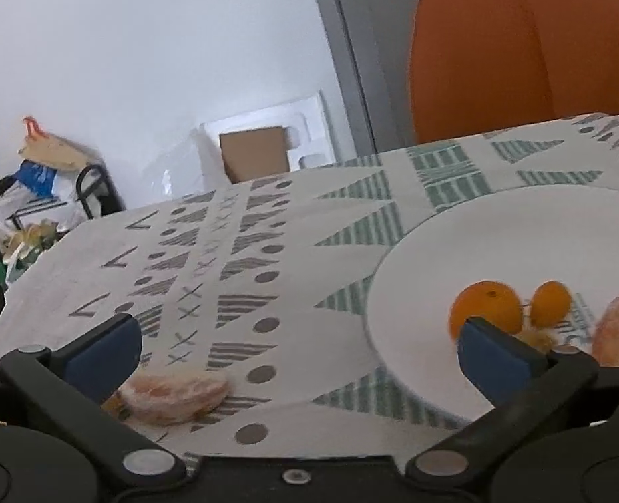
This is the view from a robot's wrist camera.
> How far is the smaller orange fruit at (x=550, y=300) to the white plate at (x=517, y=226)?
Roughly 80 mm.
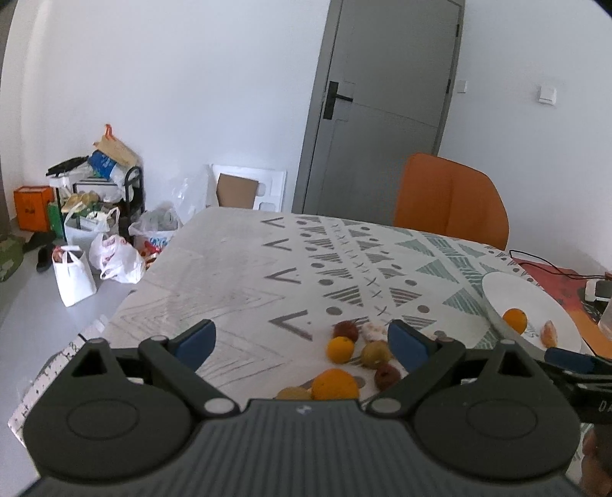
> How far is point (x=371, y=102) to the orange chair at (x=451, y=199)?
Roughly 992 mm.
